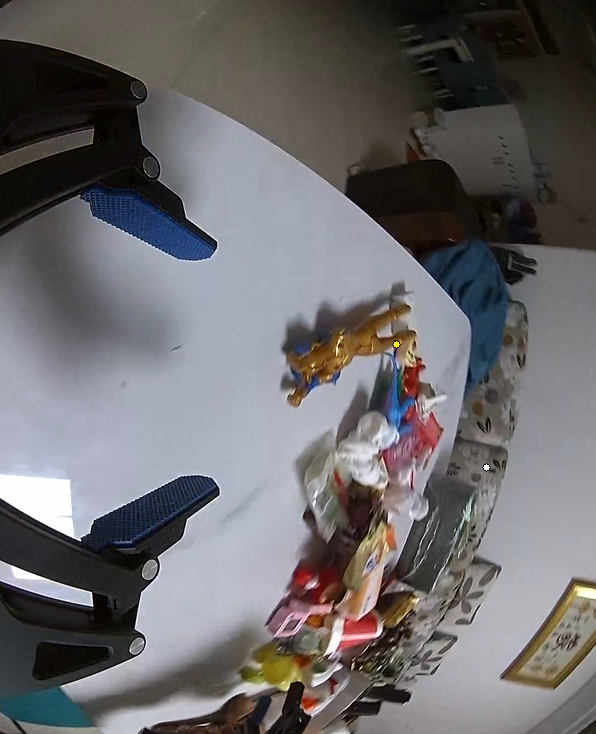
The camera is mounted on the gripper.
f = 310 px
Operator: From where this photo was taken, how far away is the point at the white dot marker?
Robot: 1.296 m
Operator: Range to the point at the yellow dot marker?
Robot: 0.297 m
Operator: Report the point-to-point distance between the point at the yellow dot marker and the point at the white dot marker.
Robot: 1.427 m
